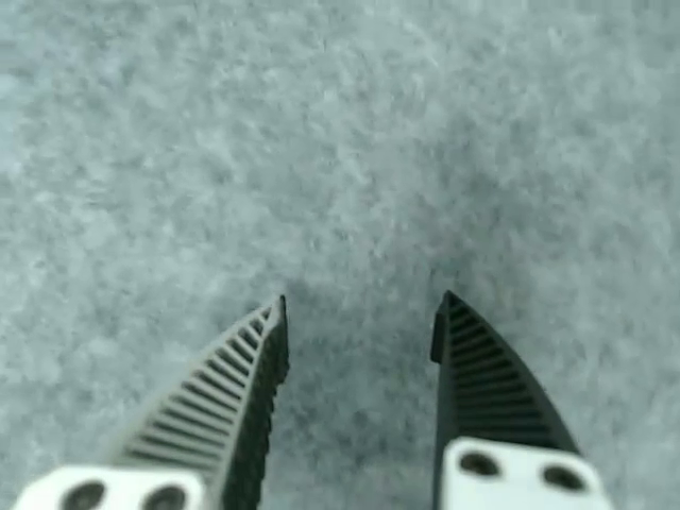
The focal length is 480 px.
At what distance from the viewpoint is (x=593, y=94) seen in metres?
0.13

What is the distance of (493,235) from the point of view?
0.13 m

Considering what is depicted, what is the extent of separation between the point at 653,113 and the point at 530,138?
39 mm

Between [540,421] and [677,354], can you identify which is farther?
[677,354]

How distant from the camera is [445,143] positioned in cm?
12.4

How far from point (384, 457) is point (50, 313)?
88 mm

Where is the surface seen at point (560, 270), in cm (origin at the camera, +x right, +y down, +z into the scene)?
(6.1, 0.3, 13.2)

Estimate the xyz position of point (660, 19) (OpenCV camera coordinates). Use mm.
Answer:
(91, -68, 135)

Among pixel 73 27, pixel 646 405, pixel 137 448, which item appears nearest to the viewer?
pixel 137 448

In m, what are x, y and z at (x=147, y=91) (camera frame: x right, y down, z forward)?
(-0.043, -0.038, 0.109)

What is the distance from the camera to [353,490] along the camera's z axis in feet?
0.41

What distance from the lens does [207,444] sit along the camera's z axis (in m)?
0.08

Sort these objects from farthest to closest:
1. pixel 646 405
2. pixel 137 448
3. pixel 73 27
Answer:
pixel 646 405
pixel 73 27
pixel 137 448

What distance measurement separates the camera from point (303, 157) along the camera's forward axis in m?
0.12

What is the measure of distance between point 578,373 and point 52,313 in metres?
0.14

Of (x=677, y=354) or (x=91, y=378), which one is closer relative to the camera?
(x=91, y=378)

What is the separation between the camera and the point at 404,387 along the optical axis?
12.6 cm

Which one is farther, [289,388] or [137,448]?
[289,388]

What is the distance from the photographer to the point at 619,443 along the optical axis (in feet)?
0.46

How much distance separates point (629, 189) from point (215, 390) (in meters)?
0.12

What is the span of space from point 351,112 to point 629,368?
0.11 m

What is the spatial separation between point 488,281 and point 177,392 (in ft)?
0.27

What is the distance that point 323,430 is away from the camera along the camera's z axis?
122 mm
